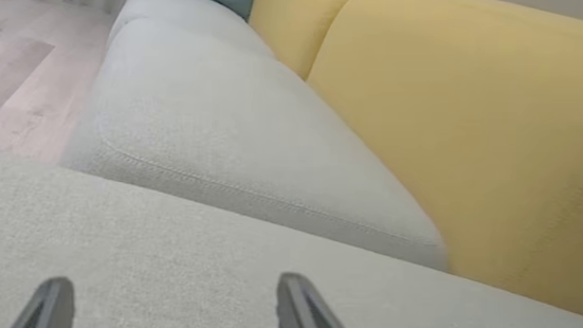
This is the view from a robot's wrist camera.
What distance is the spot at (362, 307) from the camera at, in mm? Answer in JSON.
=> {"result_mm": 406}
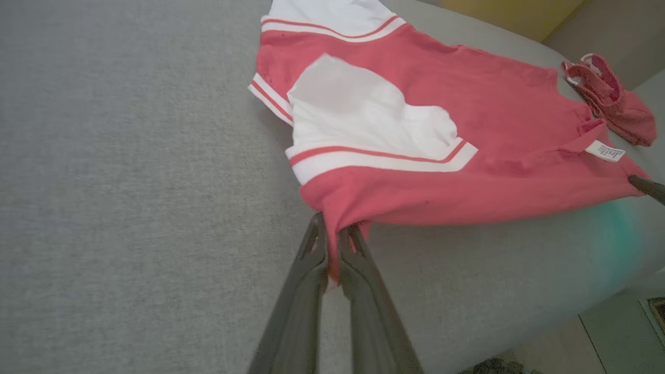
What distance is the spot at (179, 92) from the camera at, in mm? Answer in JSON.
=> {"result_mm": 176}
